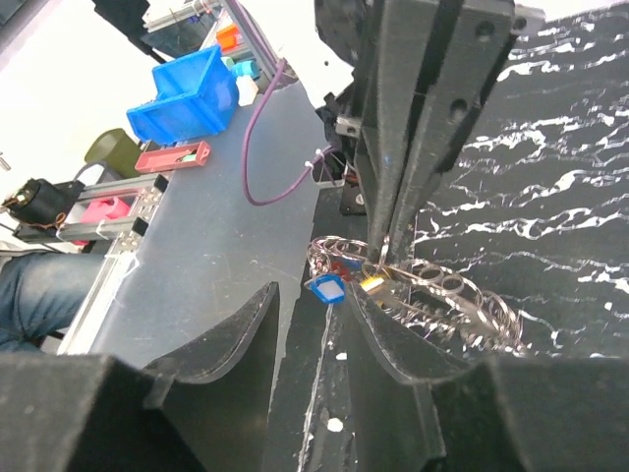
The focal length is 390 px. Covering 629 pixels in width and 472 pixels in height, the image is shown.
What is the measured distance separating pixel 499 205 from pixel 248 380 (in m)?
0.467

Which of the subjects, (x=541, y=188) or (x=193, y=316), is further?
(x=193, y=316)

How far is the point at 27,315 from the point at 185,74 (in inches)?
25.44

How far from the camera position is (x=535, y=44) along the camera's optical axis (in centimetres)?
58.5

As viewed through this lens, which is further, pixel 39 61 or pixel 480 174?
pixel 39 61

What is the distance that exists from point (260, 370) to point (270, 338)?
0.020 metres

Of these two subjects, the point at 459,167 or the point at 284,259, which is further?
the point at 284,259

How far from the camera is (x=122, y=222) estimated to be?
77.2cm

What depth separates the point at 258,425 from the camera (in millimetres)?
98

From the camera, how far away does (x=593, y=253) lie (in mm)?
402

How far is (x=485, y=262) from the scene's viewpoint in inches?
17.54

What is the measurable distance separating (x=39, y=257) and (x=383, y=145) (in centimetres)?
94.8

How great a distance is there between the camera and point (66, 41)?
6.777 feet

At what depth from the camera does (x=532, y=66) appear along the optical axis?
0.566 metres

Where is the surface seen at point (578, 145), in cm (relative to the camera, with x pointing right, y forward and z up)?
(32.6, 47.1, 11.7)

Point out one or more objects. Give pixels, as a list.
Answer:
- keys (326, 288)
- keyring (442, 285)

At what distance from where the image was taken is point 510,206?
0.468 metres

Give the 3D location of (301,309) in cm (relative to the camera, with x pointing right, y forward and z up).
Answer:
(-1.8, 51.8, -9.3)
